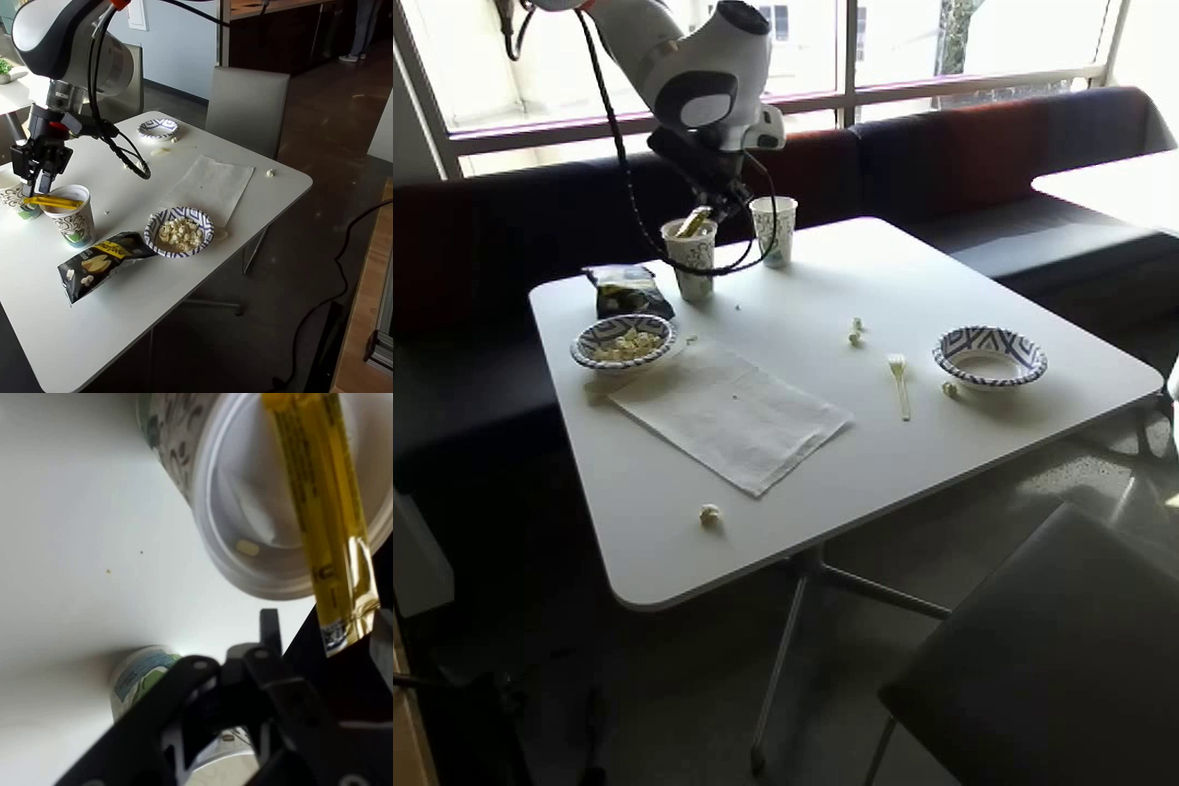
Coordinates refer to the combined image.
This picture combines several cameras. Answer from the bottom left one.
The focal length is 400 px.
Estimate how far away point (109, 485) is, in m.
0.218
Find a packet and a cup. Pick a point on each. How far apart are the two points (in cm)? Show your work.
Packet: at (323, 502), depth ≈ 13.9 cm
Cup: at (249, 570), depth ≈ 14.3 cm
Difference across the image ≈ 3.5 cm
Depth difference = 14.3 − 13.9 = 0.4 cm
Straight-line distance = √(difference across the image² + depth difference²) = √(3.5² + 0.4²) = 3.5 cm
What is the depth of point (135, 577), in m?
0.255
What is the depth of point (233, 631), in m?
0.323
